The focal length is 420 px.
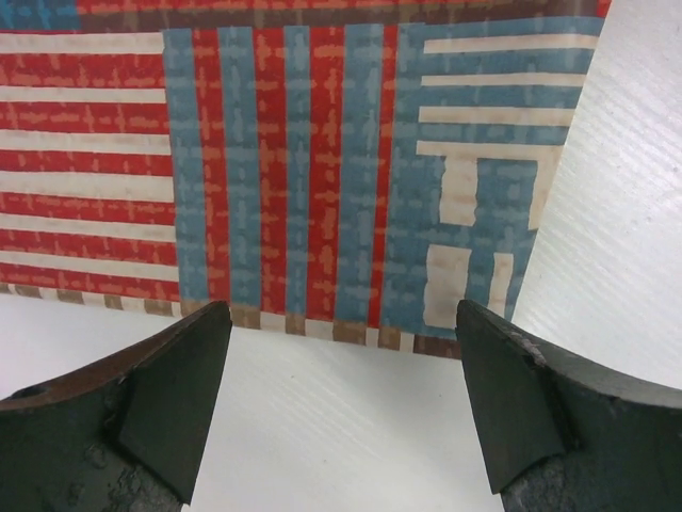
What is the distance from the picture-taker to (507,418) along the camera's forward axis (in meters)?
0.103

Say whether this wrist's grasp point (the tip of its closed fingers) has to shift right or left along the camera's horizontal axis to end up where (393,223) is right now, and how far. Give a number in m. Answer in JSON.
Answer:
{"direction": "right", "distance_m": 0.020}

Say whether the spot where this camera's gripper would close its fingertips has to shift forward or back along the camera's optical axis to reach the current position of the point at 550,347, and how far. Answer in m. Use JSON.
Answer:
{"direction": "back", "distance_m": 0.050}

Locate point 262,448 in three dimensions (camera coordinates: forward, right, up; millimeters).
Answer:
(205, -42, -96)

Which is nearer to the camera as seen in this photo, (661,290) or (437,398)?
(661,290)

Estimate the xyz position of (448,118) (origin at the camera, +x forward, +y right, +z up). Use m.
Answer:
(0.143, 0.035, 0.047)

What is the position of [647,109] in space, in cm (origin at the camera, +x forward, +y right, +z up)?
(13.3, 9.7, 4.7)

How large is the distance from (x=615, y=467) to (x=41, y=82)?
227mm

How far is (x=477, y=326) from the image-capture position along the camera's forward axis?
0.124 m

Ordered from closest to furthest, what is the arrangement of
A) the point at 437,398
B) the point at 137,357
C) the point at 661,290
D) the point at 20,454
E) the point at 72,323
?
the point at 20,454 → the point at 137,357 → the point at 661,290 → the point at 437,398 → the point at 72,323

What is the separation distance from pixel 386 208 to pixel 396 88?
0.042 m

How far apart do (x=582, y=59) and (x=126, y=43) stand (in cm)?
16.4

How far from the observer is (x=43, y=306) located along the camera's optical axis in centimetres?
21.1

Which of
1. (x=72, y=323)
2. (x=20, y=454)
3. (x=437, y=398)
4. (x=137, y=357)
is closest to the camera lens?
(x=20, y=454)

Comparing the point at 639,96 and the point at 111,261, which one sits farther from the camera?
the point at 111,261

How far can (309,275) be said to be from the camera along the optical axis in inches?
6.68

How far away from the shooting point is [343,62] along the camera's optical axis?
0.146 metres

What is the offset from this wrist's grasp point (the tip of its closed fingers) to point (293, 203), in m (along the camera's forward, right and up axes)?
(0.014, -0.019, 0.040)

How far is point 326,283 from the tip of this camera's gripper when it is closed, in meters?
0.022

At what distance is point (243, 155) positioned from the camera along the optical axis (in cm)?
16.3

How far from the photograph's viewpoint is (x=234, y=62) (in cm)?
15.4

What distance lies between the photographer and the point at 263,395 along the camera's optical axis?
0.196m

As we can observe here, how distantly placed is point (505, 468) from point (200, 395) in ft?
0.277

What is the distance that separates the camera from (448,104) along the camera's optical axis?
14.2cm

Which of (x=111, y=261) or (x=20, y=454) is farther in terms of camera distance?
(x=111, y=261)

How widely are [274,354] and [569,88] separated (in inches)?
6.04

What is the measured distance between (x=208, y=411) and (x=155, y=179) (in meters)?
0.101
